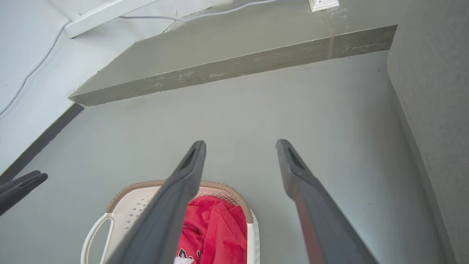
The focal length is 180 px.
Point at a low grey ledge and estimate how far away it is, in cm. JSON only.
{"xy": [234, 66], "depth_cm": 52.4}
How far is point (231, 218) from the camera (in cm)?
27.3
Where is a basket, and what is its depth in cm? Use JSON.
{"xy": [146, 183], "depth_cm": 32.7}
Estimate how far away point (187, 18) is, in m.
0.70
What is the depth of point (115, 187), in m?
0.52
